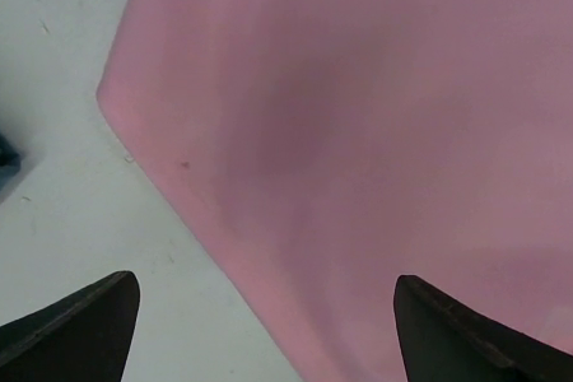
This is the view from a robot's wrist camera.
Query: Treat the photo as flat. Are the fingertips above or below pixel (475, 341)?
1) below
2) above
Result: 2) above
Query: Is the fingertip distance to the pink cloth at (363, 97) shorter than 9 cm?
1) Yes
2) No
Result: 2) No
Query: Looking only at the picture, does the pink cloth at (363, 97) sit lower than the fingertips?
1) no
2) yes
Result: 1) no
